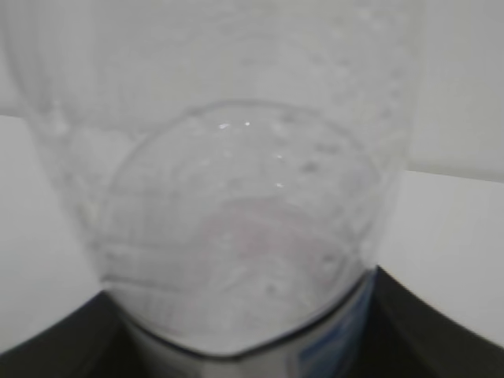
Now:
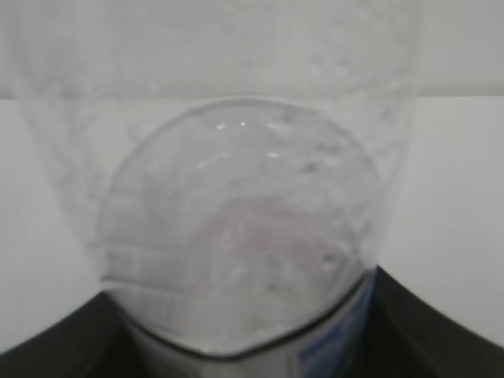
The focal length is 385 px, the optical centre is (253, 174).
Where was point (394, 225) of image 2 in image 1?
[435, 298]
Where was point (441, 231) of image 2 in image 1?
[471, 310]
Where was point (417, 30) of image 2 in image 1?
[475, 131]
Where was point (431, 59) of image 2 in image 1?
[485, 154]
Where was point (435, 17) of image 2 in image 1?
[492, 125]
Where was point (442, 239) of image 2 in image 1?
[471, 316]
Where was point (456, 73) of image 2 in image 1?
out of view
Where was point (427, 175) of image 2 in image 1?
[467, 258]
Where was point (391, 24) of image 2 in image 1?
[453, 123]
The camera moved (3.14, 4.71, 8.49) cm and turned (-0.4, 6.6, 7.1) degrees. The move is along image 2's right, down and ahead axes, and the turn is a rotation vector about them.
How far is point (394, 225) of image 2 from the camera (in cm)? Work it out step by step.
In image 1: (435, 298)
Lens distortion: small
With the camera's turn undone = (435, 298) rotated by (0.4, -6.6, -7.1) degrees = (396, 270)
Disparity in y = 270 - 225 = 45 px
Pixels from centre = 270 - 174 = 96 px
Depth = (focal length * move down - pixels from centre * move ahead) / disparity = (385 * 4.71 - 96 * 8.49) / 45 = (1813.35 - 815.04) / 45 = 998.31 / 45 = 22.2 cm
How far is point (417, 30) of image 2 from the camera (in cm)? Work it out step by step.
In image 1: (475, 131)
Lens distortion: small
With the camera's turn undone = (475, 131) rotated by (0.4, -6.6, -7.1) degrees = (413, 108)
Disparity in y = 108 - 30 = 78 px
Pixels from centre = 108 - 174 = -66 px
Depth = (focal length * move down - pixels from centre * move ahead) / disparity = (385 * 4.71 - (-66) * 8.49) / 78 = (1813.35 - (-560.34)) / 78 = 2373.69 / 78 = 30.4 cm
